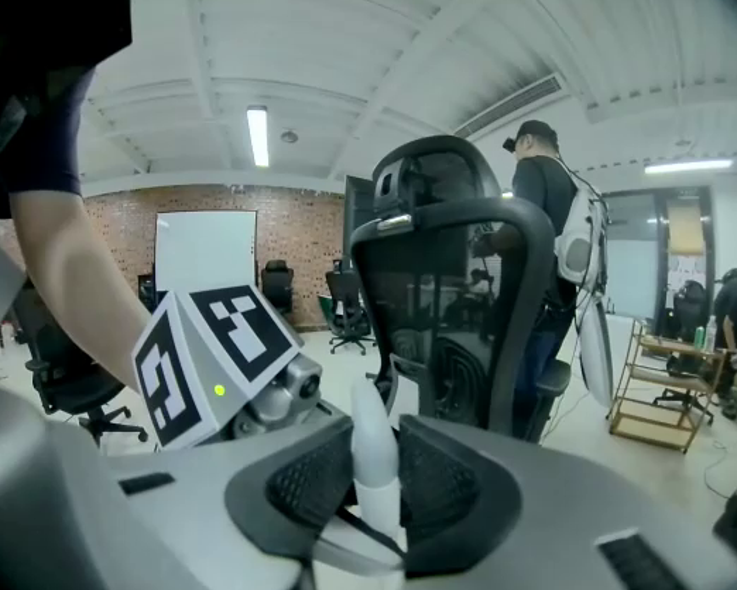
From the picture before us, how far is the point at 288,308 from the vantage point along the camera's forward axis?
2.985 meters

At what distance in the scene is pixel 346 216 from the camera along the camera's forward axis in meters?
1.508

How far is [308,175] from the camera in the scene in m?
3.420

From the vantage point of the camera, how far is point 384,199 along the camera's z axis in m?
0.391

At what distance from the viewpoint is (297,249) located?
3475 millimetres

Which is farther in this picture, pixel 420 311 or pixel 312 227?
pixel 312 227

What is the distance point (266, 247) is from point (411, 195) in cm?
342.5

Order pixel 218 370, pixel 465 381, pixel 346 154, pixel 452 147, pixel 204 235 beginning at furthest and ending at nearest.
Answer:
pixel 346 154 > pixel 204 235 > pixel 465 381 > pixel 452 147 > pixel 218 370

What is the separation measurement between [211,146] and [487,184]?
3777 mm

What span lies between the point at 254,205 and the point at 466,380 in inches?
150.42

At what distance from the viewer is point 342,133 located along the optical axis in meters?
2.526

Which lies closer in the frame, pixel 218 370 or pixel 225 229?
pixel 218 370

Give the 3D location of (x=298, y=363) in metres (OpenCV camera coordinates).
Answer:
(-0.044, 0.043, 0.128)

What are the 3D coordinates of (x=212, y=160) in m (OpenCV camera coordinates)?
(-2.512, -2.187, 2.700)

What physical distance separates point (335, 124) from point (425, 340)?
9.846ft

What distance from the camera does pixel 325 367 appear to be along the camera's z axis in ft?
7.304

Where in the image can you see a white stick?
(374, 446)

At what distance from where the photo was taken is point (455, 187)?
0.376 m
